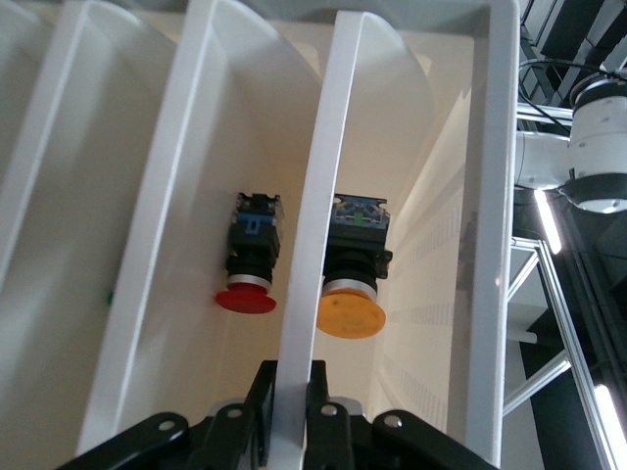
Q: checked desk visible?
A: no
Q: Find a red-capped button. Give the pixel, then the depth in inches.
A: (250, 269), 9.9 in
